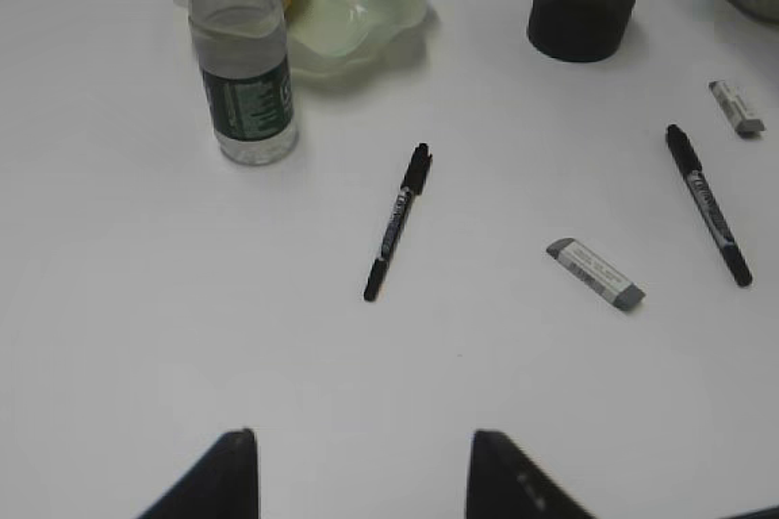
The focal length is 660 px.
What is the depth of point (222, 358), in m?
0.40
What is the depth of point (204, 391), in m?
0.38
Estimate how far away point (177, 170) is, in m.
0.49
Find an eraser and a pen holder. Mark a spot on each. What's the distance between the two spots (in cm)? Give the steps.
Eraser: pixel (579, 260), depth: about 42.2 cm
Pen holder: pixel (570, 30), depth: about 53.1 cm
Difference across the image: about 19.1 cm
Depth difference = 53.1 - 42.2 = 10.9 cm
Total distance = sqrt(difference across the image^2 + depth difference^2) = sqrt(19.1^2 + 10.9^2) = 22.0 cm
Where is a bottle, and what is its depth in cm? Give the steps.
Pixel: (240, 34)
Edges: (205, 84), (288, 75)
Size in pixels = sqrt((288 - 205)^2 + (84 - 75)^2) = 83 px
Actual size: about 5.5 cm
Depth = focal length * actual size / size in pixels = 660 * 5.5 / 83 = 43.7 cm
